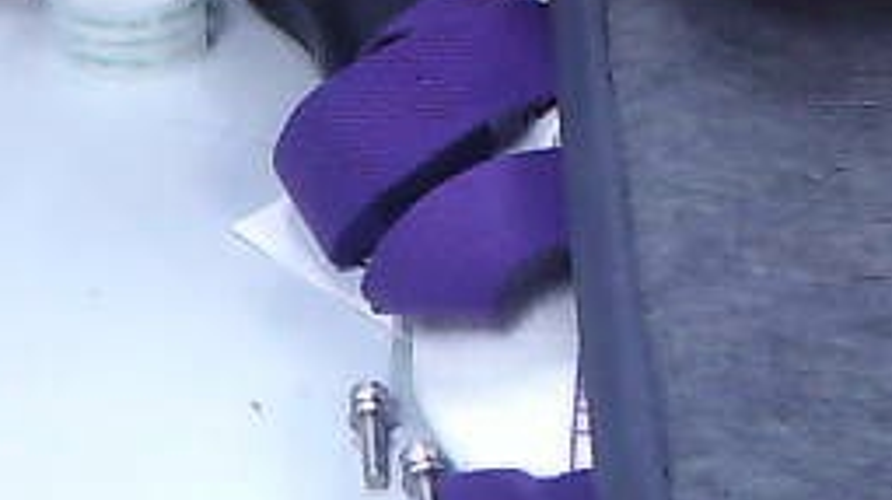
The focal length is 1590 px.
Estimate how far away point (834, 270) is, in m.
0.264
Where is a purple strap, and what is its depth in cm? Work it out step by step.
Location: (404, 117)
Opposite edges: (301, 207), (537, 4)
Size in pixels = √((537 - 301)² + (207 - 4)²) = 311 px
Real size ≈ 7.3 cm
Distance from the camera = focal length × real size / size in pixels = 1590 × 7.3 / 311 = 37.3 cm
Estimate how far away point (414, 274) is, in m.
0.323
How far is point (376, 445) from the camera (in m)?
0.330
